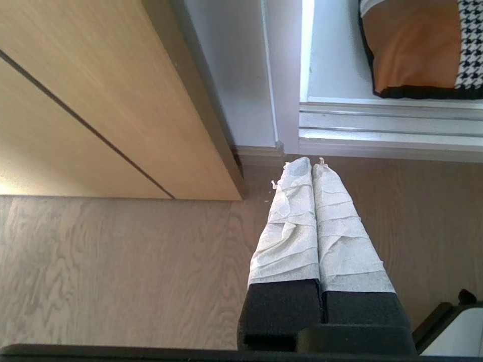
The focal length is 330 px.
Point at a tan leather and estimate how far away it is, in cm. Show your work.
Location: (411, 26)
Edges: (369, 47), (460, 41)
Size in the image = √((460 − 369)² + (47 − 41)²) = 91 px
True size ≈ 17.9 cm
Depth = focal length × true size / size in the image = 330 × 17.9 / 91 = 64.9 cm
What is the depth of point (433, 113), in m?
0.744
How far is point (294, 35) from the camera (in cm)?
43.2
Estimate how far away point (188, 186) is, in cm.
65.2
